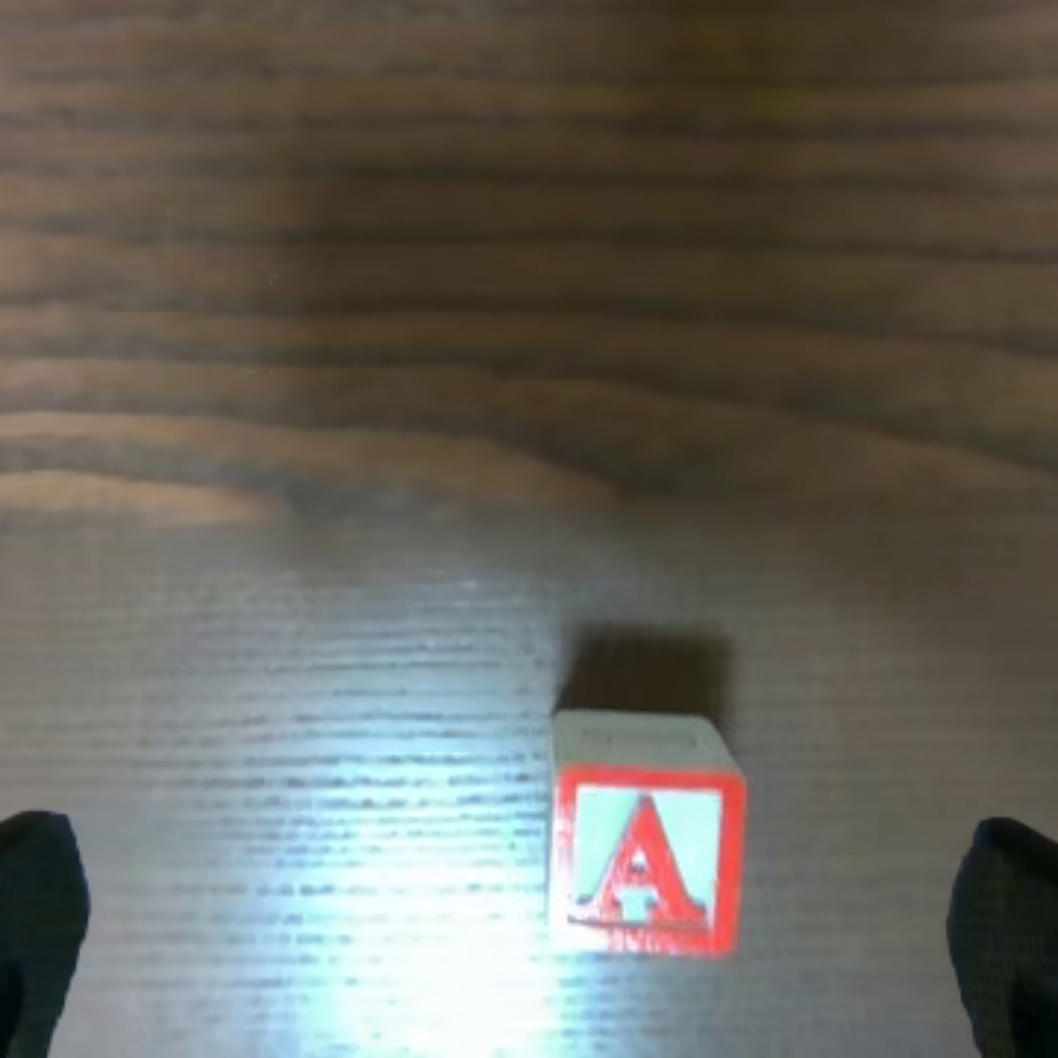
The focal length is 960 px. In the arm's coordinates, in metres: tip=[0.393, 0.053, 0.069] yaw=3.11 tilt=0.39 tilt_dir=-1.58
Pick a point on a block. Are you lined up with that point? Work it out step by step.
Block: at (650, 780)
Where the gripper would land: (509, 686)
Error right in the picture ≈ 0.022 m
Error up in the picture ≈ -0.007 m
Picture right, in the arm's axes = (cos(yaw), sin(yaw)) = (cos(3.11), sin(3.11)) = (-1.000, 0.032)
Picture up, in the arm's axes = (-sin(yaw), cos(yaw)) = (-0.032, -1.000)
Move = error right · picture right + error up · picture up = 0.022 · (-1.000, 0.032) + (-0.007) · (-0.032, -1.000) = (-0.022, 0.008) m
Target = tip + move = (0.393, 0.053) + (-0.022, 0.008) = (0.371, 0.061) m
Distance to move = √((-0.022)² + 0.008²) = 0.023 m
Lined up (within 0.02 m)? 0.023 ≥ 0.02, so no
